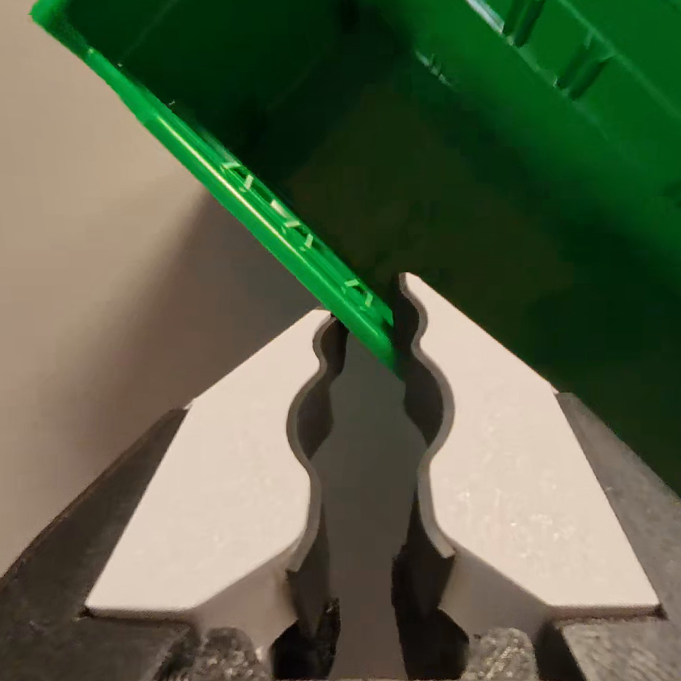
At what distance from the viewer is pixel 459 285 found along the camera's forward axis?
0.713 ft

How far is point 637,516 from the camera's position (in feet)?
0.238

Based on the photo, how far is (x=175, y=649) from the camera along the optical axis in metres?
0.061

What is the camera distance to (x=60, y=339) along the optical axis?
21.3 cm

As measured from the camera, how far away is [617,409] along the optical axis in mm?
215

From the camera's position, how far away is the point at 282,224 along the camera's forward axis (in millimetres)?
141

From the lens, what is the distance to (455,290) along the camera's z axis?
217mm

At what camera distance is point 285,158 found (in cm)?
22.0
